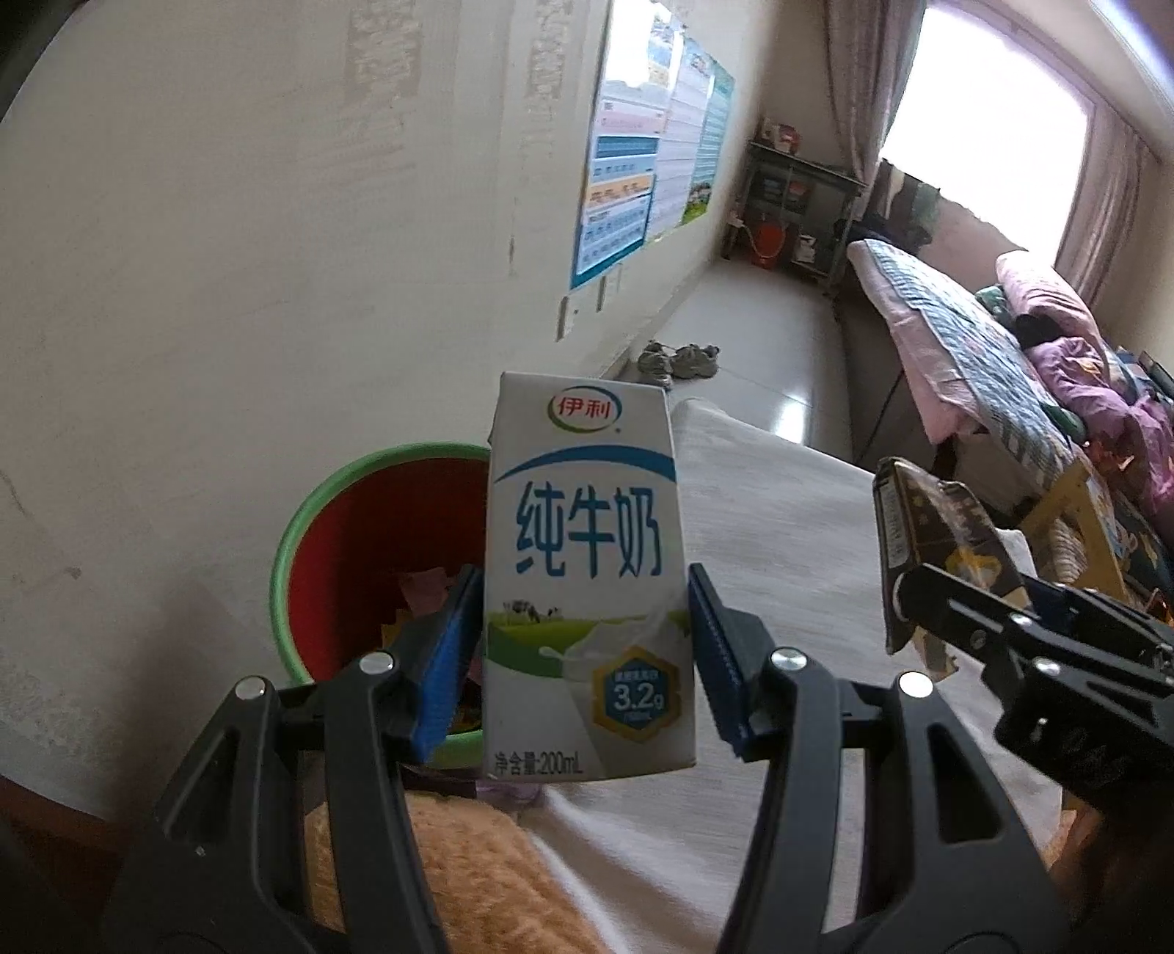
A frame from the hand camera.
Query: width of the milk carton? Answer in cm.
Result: 5.0 centimeters
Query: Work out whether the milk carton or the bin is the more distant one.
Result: the bin
